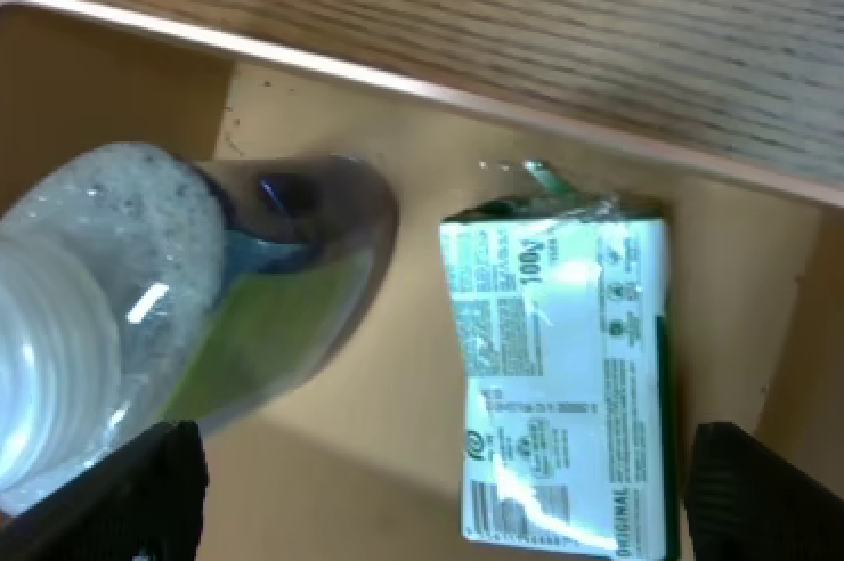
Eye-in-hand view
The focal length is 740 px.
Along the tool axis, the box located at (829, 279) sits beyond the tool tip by 0.092 meters.
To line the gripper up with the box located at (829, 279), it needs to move 0.101 meters right.
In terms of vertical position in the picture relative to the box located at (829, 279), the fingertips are further down.
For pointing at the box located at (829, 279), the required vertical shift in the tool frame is down.
